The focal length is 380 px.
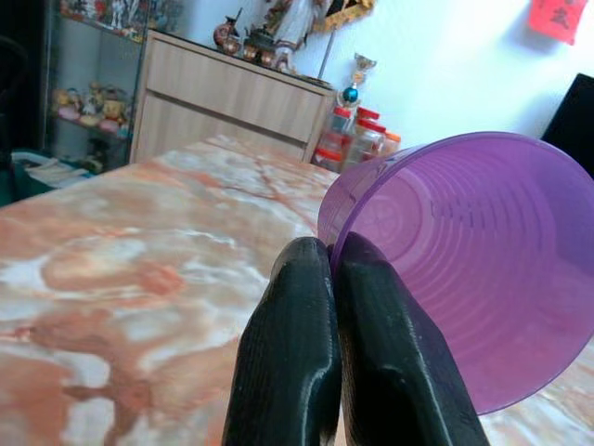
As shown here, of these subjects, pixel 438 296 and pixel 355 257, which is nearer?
pixel 355 257

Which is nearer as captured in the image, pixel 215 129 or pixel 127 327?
pixel 127 327

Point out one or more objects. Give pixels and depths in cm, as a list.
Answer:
- purple cup [464,280]: 15.1 cm

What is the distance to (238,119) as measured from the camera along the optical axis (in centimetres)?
118.4

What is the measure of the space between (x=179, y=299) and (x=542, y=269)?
0.254 metres

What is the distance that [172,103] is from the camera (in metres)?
1.198

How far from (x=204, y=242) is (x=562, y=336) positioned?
1.106 ft

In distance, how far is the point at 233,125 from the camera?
47.15 inches

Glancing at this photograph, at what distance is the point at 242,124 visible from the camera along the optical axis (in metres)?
1.193

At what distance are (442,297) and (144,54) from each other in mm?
1276

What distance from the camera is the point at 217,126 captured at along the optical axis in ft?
3.951

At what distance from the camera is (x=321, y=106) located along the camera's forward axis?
1.140 meters

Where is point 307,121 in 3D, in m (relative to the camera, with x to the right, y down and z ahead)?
(0.022, -0.314, 1.160)

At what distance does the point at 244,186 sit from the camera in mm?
610

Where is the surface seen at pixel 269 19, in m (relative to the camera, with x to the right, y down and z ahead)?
(-0.113, -0.739, 1.350)

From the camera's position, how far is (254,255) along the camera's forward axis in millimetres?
408

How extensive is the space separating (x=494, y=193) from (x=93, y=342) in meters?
0.243
